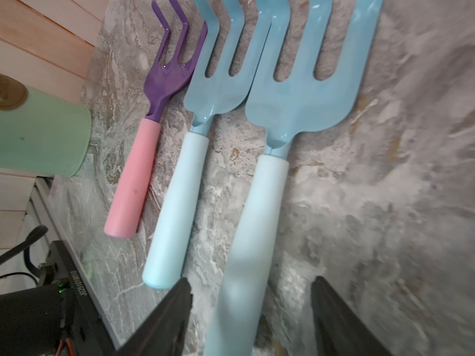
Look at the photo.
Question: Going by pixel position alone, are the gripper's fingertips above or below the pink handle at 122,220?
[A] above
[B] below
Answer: B

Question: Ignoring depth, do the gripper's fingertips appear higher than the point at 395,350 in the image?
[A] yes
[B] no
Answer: A

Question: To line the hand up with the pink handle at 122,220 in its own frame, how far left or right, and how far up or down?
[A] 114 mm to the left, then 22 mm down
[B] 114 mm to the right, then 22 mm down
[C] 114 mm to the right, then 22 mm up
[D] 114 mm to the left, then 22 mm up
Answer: A

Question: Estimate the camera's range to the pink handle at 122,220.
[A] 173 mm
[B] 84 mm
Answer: A

